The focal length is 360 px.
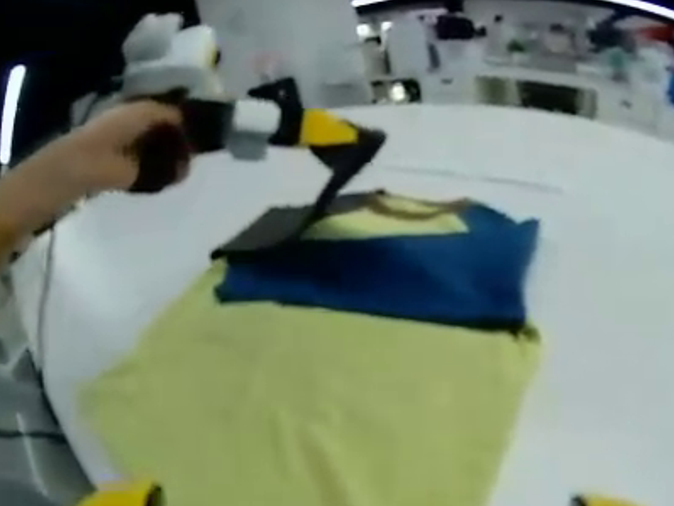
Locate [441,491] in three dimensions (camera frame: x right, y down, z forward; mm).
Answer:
(56, 126, 153)

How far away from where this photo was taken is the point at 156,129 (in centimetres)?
22.1

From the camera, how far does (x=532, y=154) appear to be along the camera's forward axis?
55.5 centimetres

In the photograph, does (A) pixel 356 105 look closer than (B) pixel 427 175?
No

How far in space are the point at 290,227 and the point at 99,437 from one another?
0.325 meters

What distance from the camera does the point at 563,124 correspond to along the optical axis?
733 mm

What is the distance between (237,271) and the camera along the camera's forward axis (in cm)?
38.6

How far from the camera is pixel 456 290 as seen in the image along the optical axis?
283 millimetres

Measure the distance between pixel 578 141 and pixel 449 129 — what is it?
291mm

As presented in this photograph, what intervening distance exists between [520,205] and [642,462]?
1.097 ft

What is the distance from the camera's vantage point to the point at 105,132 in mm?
197

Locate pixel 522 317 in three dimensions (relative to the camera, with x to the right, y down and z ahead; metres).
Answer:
(0.136, 0.043, 0.233)

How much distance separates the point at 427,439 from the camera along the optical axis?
0.601 feet

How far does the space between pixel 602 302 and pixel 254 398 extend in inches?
11.66

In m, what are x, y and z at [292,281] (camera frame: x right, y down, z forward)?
(-0.044, 0.028, 0.349)

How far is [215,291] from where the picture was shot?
1.199 ft

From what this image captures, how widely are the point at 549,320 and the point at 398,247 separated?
0.165 meters

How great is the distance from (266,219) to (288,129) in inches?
10.57

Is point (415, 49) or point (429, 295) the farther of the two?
point (415, 49)

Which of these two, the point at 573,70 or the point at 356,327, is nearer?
the point at 356,327

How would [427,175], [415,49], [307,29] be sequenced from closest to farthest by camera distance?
[427,175] → [415,49] → [307,29]

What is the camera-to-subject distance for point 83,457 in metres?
0.219

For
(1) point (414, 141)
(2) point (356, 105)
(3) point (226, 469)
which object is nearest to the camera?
(3) point (226, 469)
